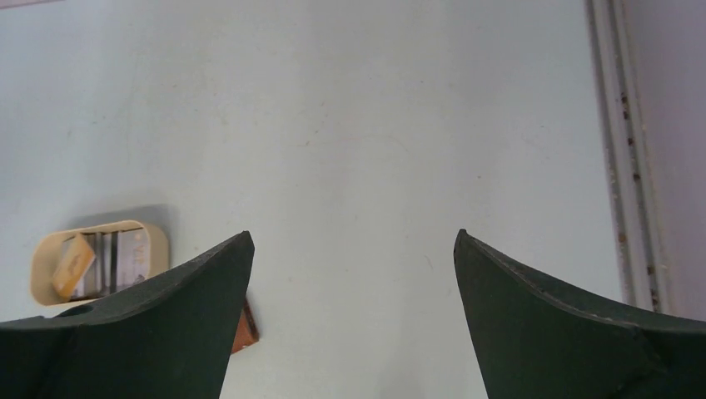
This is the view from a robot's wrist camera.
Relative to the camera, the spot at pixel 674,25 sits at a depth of 38.5 centimeters.
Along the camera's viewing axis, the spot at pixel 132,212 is 52.8 centimeters out.
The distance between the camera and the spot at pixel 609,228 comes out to 40.3 centimeters.
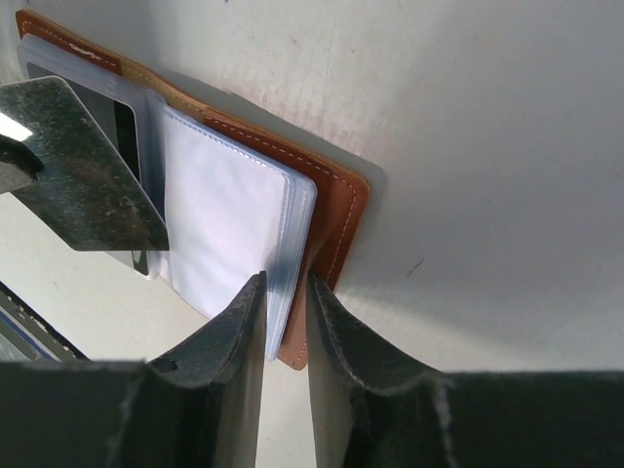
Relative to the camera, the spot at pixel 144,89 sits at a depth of 14.0 centimeters.
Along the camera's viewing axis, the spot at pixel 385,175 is 11.7 centimeters out.
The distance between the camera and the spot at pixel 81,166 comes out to 14.5 centimeters.
